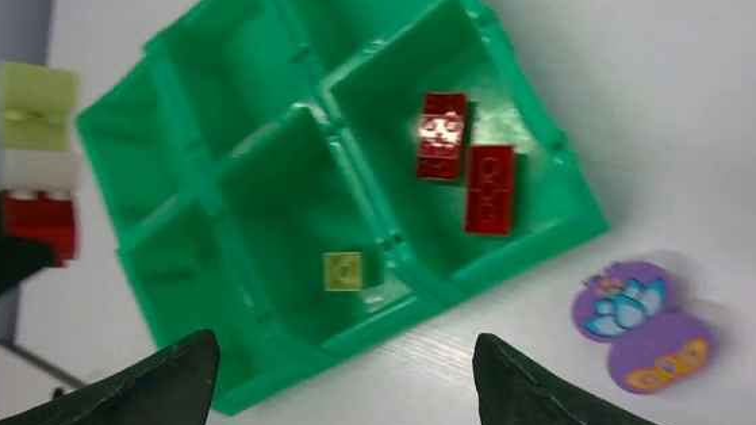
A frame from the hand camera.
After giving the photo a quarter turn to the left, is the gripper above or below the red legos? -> Below.
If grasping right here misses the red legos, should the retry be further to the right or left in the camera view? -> Right.
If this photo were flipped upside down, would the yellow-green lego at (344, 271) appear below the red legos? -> No.
